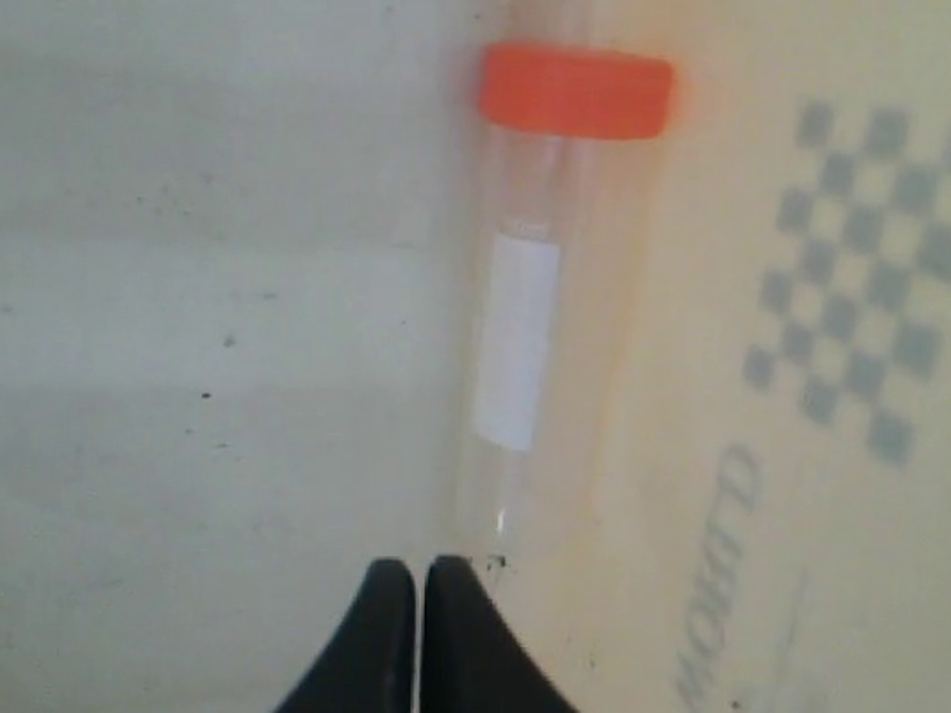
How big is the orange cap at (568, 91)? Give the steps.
True size ~ 3.3 cm
Edge pixels: (483, 82), (667, 102)
Size in pixels = sqrt((667 - 483)**2 + (102 - 82)**2) = 185 px
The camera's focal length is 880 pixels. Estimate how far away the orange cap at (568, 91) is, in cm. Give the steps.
Depth = focal length * true size / size in pixels = 880 * 3.3 / 185 = 15.7 cm
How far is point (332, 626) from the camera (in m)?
0.207
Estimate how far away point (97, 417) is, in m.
0.174
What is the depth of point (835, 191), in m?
0.127
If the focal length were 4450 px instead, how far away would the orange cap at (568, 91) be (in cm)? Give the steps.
Depth = focal length * true size / size in pixels = 4450 * 3.3 / 185 = 79.4 cm
